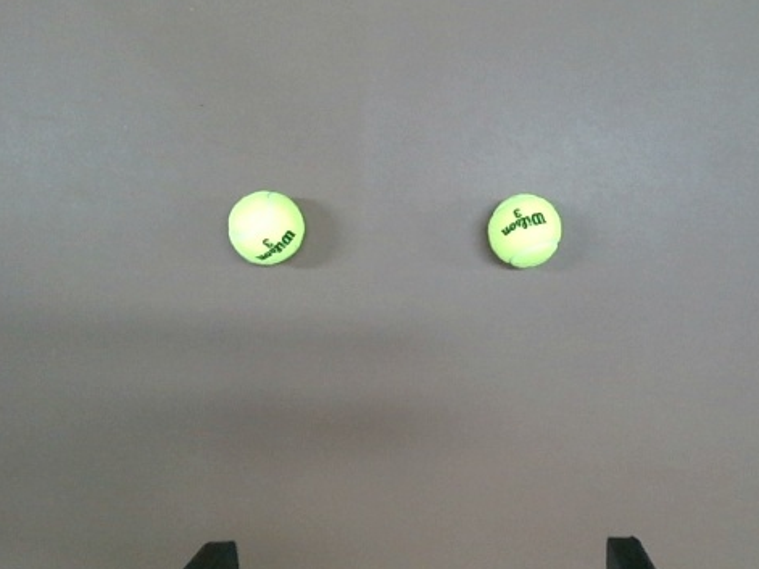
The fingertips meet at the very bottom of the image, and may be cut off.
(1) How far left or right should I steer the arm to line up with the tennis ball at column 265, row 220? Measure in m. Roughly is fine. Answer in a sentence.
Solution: The horizontal offset in the image from the tool tip to the tennis ball at column 265, row 220 is 0.16 metres to the left.
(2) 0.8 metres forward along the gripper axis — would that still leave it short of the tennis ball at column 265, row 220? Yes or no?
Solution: no
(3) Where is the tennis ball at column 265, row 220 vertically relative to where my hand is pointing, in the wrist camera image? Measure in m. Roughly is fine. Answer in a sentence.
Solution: The up/down move of the end effector in its own frame that lines it up with the tennis ball at column 265, row 220 is 0.11 metres up.
